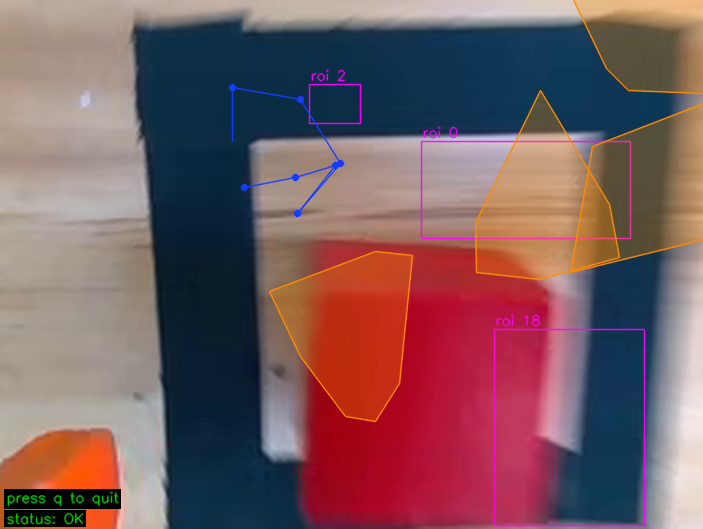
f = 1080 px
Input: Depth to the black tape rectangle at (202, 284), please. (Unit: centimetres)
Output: Approximately 20.7 cm
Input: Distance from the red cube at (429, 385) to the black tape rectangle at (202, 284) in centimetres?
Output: Approximately 5.7 cm
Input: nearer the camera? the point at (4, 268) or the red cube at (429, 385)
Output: The red cube at (429, 385)
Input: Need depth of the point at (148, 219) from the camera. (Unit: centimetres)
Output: Approximately 20.4 cm
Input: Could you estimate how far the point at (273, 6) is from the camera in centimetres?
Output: Approximately 19.7 cm
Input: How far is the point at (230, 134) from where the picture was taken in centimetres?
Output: Approximately 20.1 cm
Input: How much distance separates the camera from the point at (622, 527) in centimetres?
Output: Approximately 22.2 cm
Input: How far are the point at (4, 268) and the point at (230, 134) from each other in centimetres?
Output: Approximately 5.0 cm
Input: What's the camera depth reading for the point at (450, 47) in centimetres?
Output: Approximately 20.0 cm
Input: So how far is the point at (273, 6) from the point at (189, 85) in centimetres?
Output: Approximately 2.1 cm
